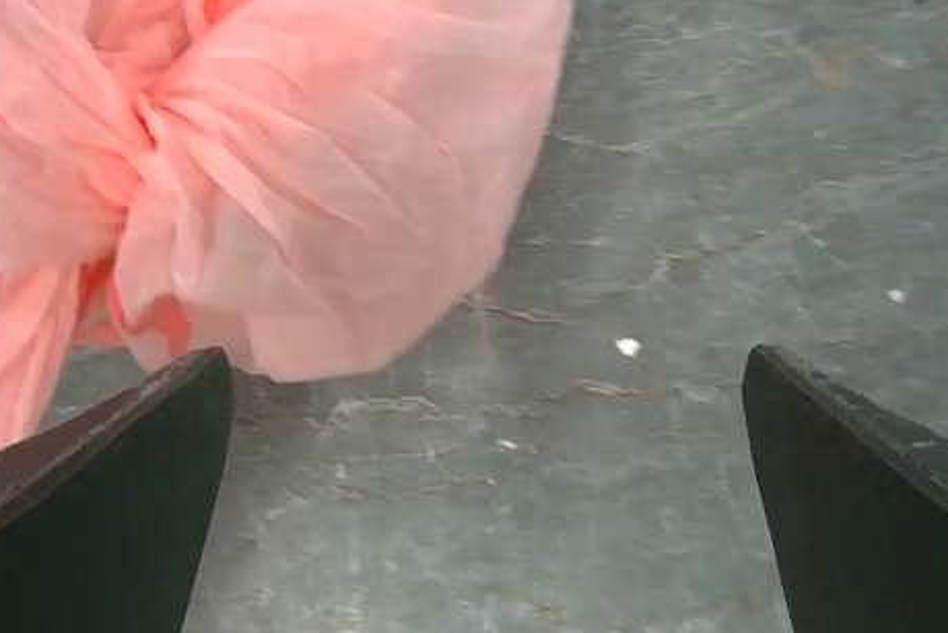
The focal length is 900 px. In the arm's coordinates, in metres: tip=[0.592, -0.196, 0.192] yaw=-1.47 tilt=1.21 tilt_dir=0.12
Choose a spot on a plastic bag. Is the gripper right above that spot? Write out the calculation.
Plastic bag: pixel (202, 100)
Going straight down, the gripper lands at: (522, 470)
Error right in the picture ~ -0.060 m
Error up in the picture ~ 0.061 m
Picture right, in the arm's axes = (cos(yaw), sin(yaw)) = (cos(-1.47), sin(-1.47)) = (0.101, -0.995)
Picture up, in the arm's axes = (-sin(yaw), cos(yaw)) = (0.995, 0.101)
Move = error right * picture right + error up * picture up = -0.060 * (0.101, -0.995) + 0.061 * (0.995, 0.101) = (0.055, 0.066) m
Target = tip + move = (0.592, -0.196) + (0.055, 0.066) = (0.647, -0.130) m
Length of the move = sqrt(0.055**2 + 0.066**2) = 0.086 m
Lined up (within 0.02 m)? 0.086 >= 0.02, so no
